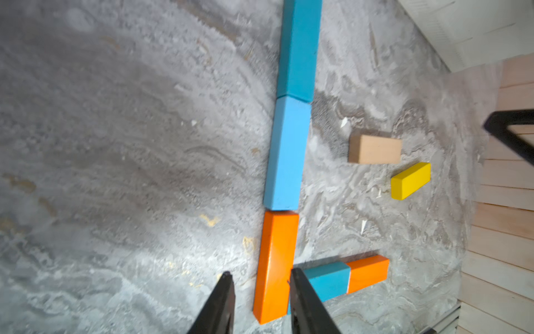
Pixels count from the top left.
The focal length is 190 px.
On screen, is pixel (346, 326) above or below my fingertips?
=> In the frame, pixel (346, 326) is below the fingertips.
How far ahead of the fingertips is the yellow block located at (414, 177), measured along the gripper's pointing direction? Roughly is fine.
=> Approximately 18 cm.
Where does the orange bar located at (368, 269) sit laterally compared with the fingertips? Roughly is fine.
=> It's 13 cm right.
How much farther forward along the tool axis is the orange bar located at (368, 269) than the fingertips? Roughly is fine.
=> I'd say 10 cm.
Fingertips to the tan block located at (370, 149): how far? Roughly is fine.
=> Estimated at 18 cm.
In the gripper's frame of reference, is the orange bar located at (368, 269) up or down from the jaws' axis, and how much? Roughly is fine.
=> It's 12 cm down.
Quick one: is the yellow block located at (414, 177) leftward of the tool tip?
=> No
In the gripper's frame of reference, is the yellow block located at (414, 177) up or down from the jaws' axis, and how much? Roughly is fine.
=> It's 4 cm down.
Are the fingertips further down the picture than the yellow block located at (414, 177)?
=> Yes.
